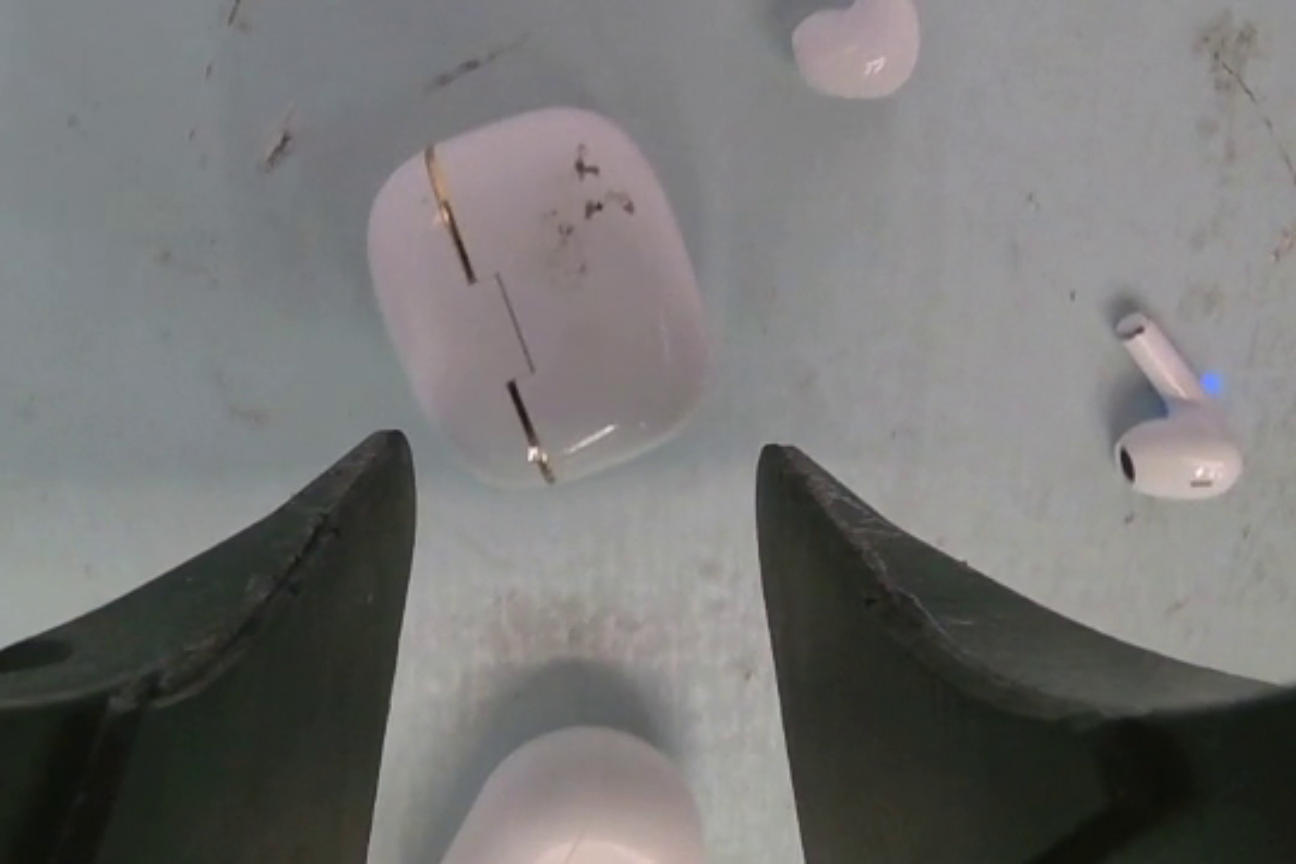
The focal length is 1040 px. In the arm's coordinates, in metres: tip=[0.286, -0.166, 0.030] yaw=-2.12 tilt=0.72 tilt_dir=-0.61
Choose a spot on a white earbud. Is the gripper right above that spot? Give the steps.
White earbud: at (850, 44)
Going straight down, the gripper lands at: (575, 468)
Gap right in the picture ≈ 0.041 m
Gap up in the picture ≈ 0.061 m
Picture right, in the arm's axes = (cos(yaw), sin(yaw)) = (cos(-2.12), sin(-2.12)) = (-0.522, -0.853)
Picture up, in the arm's axes = (-sin(yaw), cos(yaw)) = (0.853, -0.522)
Move = gap right * picture right + gap up * picture up = 0.041 * (-0.522, -0.853) + 0.061 * (0.853, -0.522) = (0.031, -0.067) m
Target = tip + move = (0.286, -0.166) + (0.031, -0.067) = (0.317, -0.233) m
Length of the move = sqrt(0.031^2 + (-0.067)^2) = 0.074 m
Lined up (within 0.02 m)? 0.074 >= 0.02, so no
